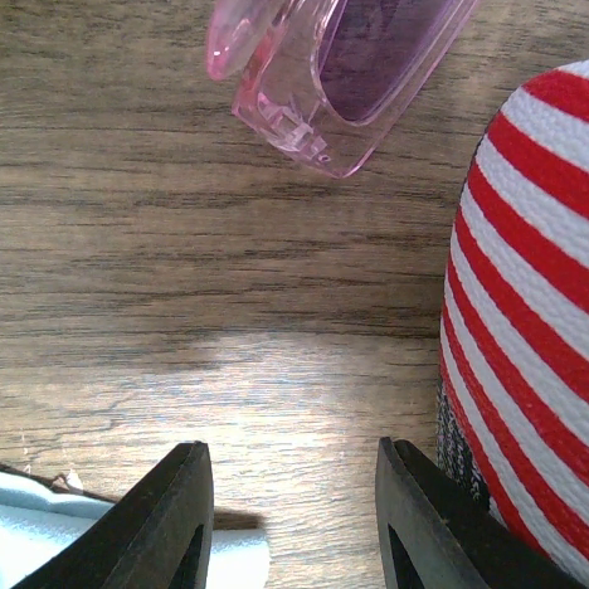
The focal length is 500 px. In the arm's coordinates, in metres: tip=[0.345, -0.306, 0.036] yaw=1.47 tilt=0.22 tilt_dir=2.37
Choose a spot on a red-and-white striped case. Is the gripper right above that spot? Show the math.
Red-and-white striped case: pixel (565, 324)
Going straight down, the gripper lands at: (279, 403)
Gap right in the image: about 0.025 m
Gap up in the image: about 0.041 m
Image right, in the arm's axes = (cos(yaw), sin(yaw)) = (cos(1.47), sin(1.47)) = (0.101, 0.995)
Image up, in the arm's axes = (-sin(yaw), cos(yaw)) = (-0.995, 0.101)
Move = gap right * image right + gap up * image up = 0.025 * (0.101, 0.995) + 0.041 * (-0.995, 0.101) = (-0.038, 0.029) m
Target = tip + move = (0.345, -0.306) + (-0.038, 0.029) = (0.307, -0.277) m
Length of the move = sqrt((-0.038)^2 + 0.029^2) = 0.048 m
Lined up (within 0.02 m)? 0.048 >= 0.02, so no
